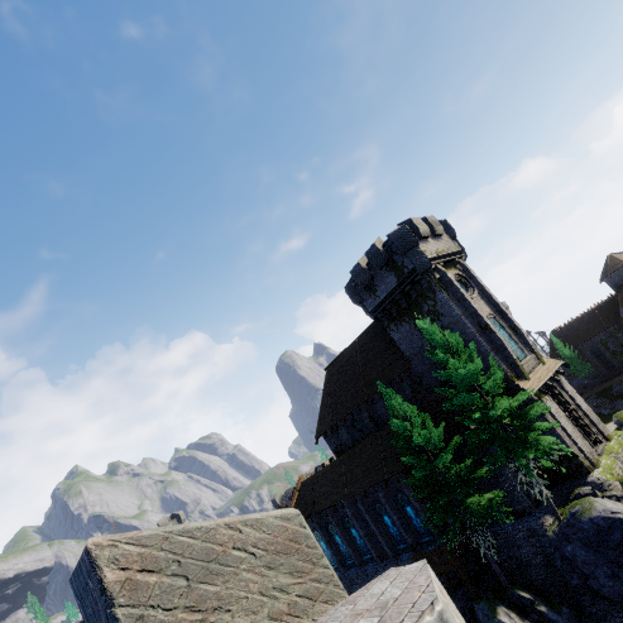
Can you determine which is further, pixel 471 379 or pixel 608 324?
pixel 608 324

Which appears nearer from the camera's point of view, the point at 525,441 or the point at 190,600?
the point at 190,600

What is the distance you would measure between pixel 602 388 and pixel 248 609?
6631 cm

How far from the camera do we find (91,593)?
2.33 meters

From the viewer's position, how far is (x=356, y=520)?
35.7 metres

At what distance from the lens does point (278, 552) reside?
2594 mm

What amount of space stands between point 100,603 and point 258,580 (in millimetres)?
868

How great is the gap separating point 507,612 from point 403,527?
1044cm

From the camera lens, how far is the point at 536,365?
28561 mm

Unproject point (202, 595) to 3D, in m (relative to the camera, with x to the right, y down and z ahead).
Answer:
(-0.62, 1.62, 2.27)

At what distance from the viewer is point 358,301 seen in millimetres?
33209

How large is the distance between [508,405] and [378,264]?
14147 millimetres

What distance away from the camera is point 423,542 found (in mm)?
30723

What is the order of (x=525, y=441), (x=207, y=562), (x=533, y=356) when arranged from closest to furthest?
(x=207, y=562) → (x=525, y=441) → (x=533, y=356)

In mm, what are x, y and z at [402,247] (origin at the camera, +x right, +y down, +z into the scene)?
(6552, -4557, 29088)

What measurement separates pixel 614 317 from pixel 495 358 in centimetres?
4234

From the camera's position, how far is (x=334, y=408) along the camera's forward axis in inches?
1572

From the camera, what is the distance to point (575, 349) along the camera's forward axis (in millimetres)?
60813

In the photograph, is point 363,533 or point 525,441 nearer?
point 525,441

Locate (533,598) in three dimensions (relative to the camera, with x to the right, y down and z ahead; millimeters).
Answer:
(12480, 16135, 22255)

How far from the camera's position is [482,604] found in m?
22.7

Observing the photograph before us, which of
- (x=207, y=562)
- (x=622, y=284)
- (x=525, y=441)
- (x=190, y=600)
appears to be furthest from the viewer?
(x=622, y=284)

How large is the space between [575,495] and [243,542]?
26.0 m
